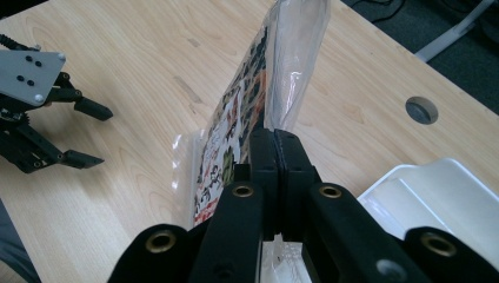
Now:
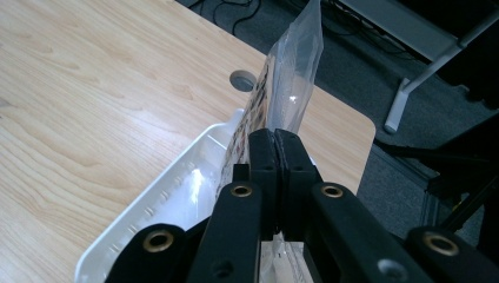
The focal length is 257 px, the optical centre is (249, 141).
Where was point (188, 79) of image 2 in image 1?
[360, 99]
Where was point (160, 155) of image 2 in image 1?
[326, 179]
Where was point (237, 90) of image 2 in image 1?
[413, 120]
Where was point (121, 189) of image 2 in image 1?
hidden
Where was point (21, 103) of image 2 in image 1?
[210, 101]
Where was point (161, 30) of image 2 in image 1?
[335, 40]
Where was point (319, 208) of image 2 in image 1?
on the gripper
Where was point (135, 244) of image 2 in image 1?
on the gripper
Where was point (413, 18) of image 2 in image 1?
out of view
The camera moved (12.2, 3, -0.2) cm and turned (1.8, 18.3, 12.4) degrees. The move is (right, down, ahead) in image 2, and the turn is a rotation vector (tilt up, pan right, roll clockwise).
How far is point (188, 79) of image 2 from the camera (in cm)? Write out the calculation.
In image 1: (360, 99)
Lens distortion: small
Without the rotation = (360, 99) rotated by (-1.8, -18.3, -12.4) degrees = (262, 97)
Shift in x = 262 - 188 = 74 px
Pixels from centre = 262 - 249 = 13 px
Depth = (focal length · move right - pixels from centre · move ahead) / shift = (257 · 12.2 - 13 · (-0.2)) / 74 = (3135.4 - (-2.6)) / 74 = 3138 / 74 = 42.4 cm
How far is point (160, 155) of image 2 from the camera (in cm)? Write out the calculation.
In image 1: (326, 179)
Lens distortion: small
Without the rotation = (326, 179) rotated by (-1.8, -18.3, -12.4) degrees = (249, 177)
Shift in x = 249 - 160 = 89 px
Pixels from centre = 249 - 249 = 0 px
Depth = (focal length · move right - pixels from centre · move ahead) / shift = (257 · 12.2 - 0 · (-0.2)) / 89 = (3135.4 - 0) / 89 = 3135.4 / 89 = 35.2 cm
